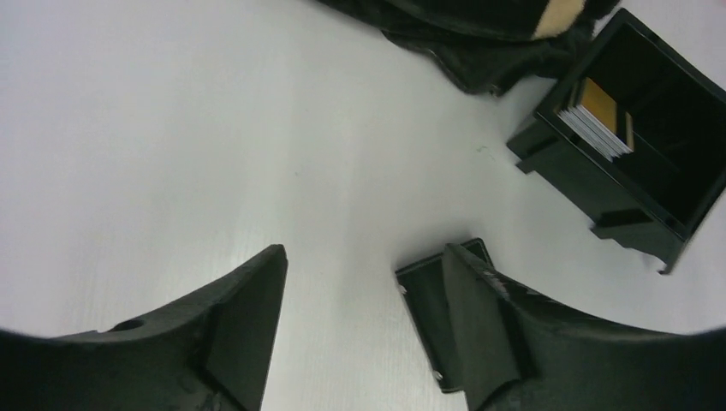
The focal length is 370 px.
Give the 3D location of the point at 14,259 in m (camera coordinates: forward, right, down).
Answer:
(0.284, -0.275, 0.041)

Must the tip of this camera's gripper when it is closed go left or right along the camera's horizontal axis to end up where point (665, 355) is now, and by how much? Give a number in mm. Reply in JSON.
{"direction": "right", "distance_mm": 36}

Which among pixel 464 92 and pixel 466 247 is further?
pixel 464 92

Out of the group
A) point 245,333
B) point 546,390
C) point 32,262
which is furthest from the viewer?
point 32,262

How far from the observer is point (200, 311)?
0.270ft

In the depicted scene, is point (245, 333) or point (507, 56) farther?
point (507, 56)

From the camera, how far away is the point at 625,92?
1.065ft

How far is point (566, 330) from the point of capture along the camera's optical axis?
6.6 centimetres

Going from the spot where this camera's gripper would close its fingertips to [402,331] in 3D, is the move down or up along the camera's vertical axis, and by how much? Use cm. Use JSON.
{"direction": "down", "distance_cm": 8.5}

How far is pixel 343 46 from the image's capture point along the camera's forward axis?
338 millimetres

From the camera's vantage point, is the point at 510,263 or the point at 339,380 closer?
the point at 339,380

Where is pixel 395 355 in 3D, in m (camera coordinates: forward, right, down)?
(0.302, 0.021, 0.122)

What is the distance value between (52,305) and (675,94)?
523 mm

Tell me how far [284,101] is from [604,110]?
0.878 ft

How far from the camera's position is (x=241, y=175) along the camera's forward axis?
1.021 feet

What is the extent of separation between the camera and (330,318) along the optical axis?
0.301 meters

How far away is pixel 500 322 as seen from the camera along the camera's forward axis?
0.086 m

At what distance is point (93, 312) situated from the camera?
0.284 metres

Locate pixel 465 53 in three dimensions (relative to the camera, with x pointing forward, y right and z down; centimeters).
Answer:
(32.1, 8.4, -13.3)

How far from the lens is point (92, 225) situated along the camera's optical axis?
0.294m

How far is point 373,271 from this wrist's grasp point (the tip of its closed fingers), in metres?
0.165

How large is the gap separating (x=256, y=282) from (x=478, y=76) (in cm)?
28.1

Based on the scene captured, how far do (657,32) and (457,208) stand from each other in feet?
0.934

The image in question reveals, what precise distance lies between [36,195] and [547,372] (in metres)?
0.377

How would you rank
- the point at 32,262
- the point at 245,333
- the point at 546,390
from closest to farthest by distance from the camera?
the point at 546,390 → the point at 245,333 → the point at 32,262

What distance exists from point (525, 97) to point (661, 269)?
0.201 metres

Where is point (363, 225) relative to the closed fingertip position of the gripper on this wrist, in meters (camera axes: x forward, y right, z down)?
(0.165, -0.003, -0.002)
